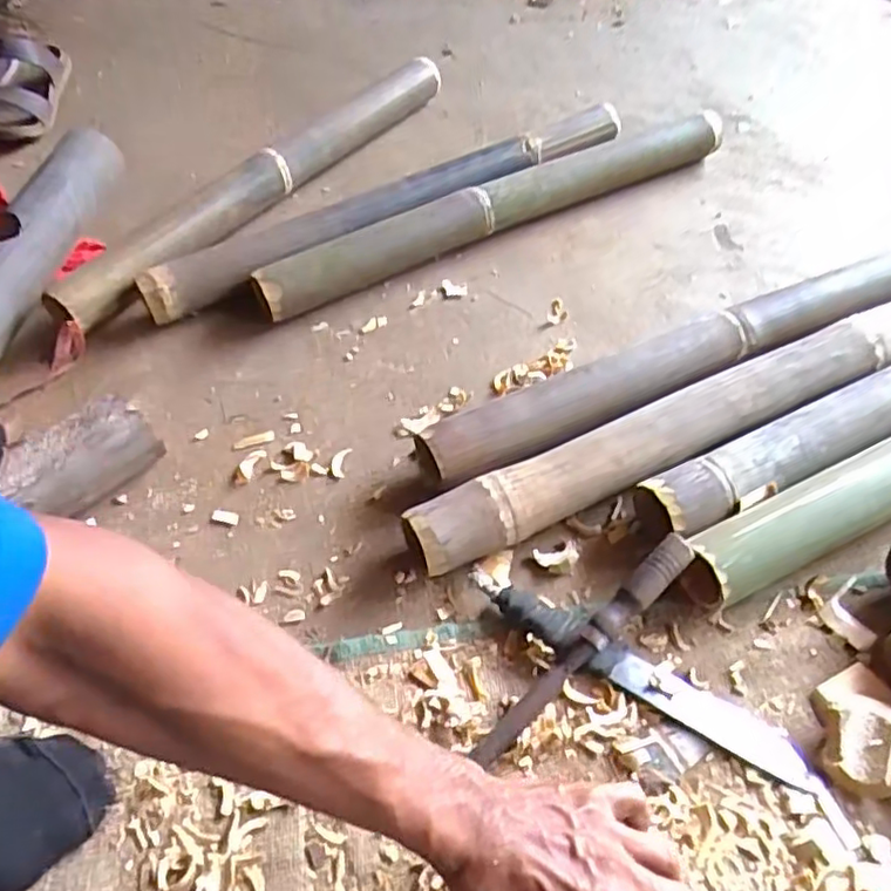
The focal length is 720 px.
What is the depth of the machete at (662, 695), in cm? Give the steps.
Endpoints: (498, 595), (819, 781)
Actual span ~ 27.8 cm
Apparent span = sqrt((819 - 498)**2 + (781 - 595)**2) = 371 px
Depth = focal length * actual span / apparent span = 720 * 27.8 / 371 = 54.0 cm
